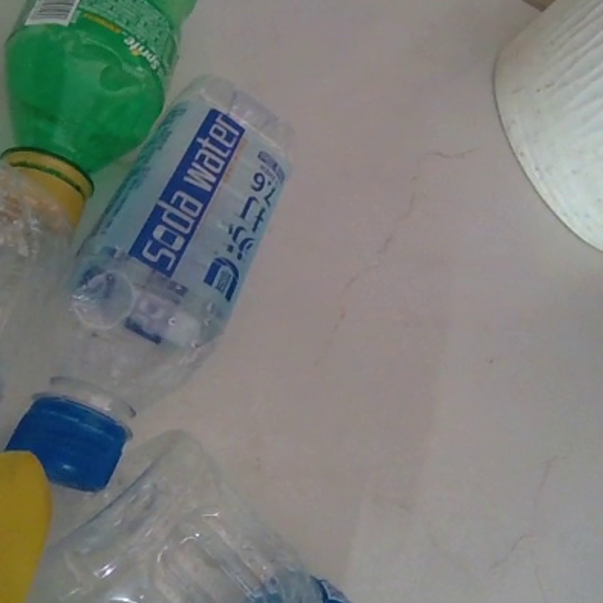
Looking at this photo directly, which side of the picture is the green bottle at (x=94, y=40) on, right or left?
left
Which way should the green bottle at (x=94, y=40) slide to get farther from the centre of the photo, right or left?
left
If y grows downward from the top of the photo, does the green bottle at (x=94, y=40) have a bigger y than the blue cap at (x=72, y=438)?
no
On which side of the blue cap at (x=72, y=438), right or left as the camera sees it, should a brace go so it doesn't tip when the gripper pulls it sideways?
right
